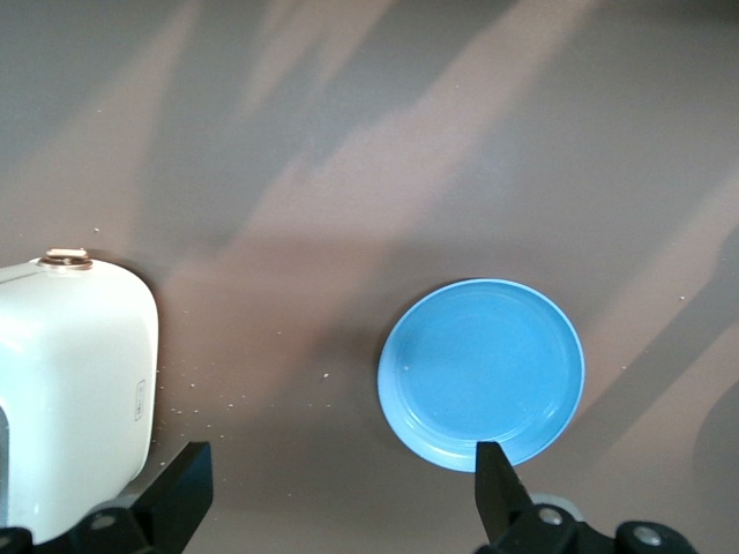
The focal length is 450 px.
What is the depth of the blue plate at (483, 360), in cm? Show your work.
True size ~ 19.9 cm
Edge pixels: (379, 390), (583, 357)
Size in pixels = sqrt((583 - 379)**2 + (390 - 357)**2) = 207 px
Distance from the camera = focal length * true size / size in pixels = 450 * 19.9 / 207 = 43.3 cm
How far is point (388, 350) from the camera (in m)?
0.429
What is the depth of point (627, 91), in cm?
40.6
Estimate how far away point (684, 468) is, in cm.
48.2
